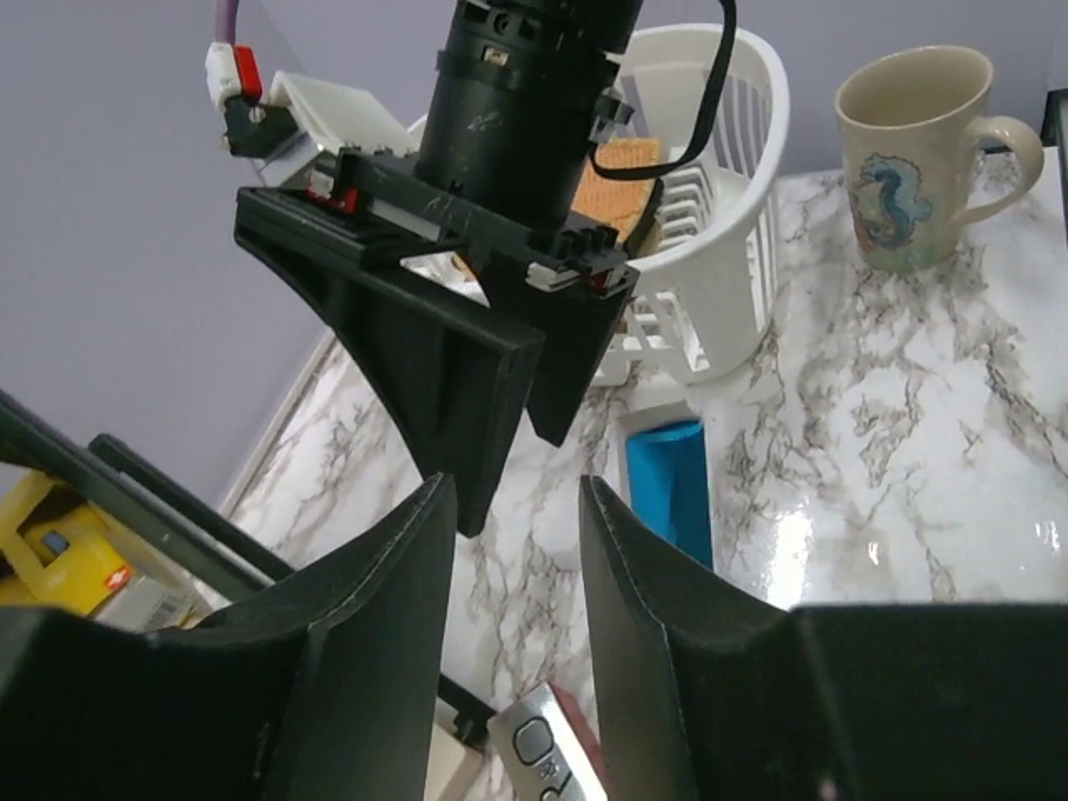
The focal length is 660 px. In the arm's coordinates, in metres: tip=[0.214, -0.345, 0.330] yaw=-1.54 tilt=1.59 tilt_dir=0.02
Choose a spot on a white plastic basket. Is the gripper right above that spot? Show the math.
White plastic basket: pixel (698, 316)
Where the gripper would land: (750, 777)
Error right in the picture ≈ 0.038 m (measured in the arm's xy plane; from this camera angle, the point appears left of the landing spot)
Error up in the picture ≈ 0.260 m
Picture right, in the arm's axes = (cos(yaw), sin(yaw)) = (cos(-1.54), sin(-1.54)) = (0.031, -1.000)
Picture up, in the arm's axes = (-sin(yaw), cos(yaw)) = (1.000, 0.031)
Move = error right × picture right + error up × picture up = 0.038 × (0.031, -1.000) + 0.260 × (1.000, 0.031) = (0.261, -0.030) m
Goal = tip + move = (0.214, -0.345) + (0.261, -0.030) = (0.475, -0.375) m
Length of the move = √(0.261² + (-0.030)²) = 0.263 m
Lined up (within 0.02 m)? 0.263 ≥ 0.02, so no
